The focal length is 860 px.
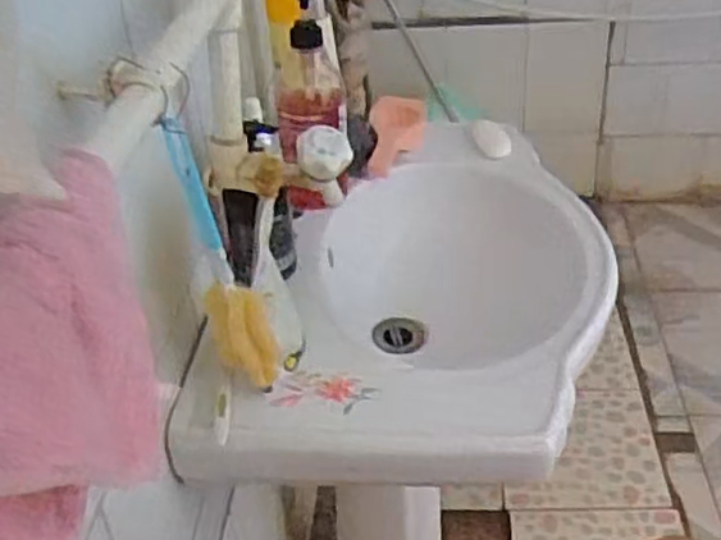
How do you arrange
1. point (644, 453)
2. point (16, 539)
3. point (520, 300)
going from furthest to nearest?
point (644, 453) → point (520, 300) → point (16, 539)

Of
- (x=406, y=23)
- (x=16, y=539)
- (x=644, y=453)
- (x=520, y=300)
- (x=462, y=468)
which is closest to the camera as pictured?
(x=16, y=539)

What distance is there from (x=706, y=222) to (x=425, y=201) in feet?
4.42

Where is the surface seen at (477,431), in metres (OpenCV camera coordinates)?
(0.097, 0.135, 0.710)

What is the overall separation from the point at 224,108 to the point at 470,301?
0.40 meters

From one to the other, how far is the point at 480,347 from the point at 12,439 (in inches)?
28.74

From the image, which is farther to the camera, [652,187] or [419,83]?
[652,187]

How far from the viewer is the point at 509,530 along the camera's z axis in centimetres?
144.1

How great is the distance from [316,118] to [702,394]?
1112 millimetres

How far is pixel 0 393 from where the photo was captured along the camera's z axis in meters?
0.34

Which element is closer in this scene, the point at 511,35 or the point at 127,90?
the point at 127,90

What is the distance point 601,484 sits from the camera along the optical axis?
152.2 cm

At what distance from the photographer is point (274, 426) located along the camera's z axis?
2.398ft

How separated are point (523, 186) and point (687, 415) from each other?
0.84 m

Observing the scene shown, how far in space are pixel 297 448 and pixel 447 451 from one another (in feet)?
0.41

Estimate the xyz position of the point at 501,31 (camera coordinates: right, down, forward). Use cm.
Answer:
(33.5, -56.8, 202.3)

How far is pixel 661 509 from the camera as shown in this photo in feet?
4.83

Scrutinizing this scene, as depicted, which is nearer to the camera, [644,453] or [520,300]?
[520,300]

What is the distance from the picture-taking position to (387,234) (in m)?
1.04

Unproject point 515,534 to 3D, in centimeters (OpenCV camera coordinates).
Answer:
(26.3, 44.9, 144.4)

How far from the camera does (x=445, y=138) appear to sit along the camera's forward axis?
43.14 inches

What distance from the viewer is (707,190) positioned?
7.234ft

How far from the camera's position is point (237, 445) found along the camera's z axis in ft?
2.36
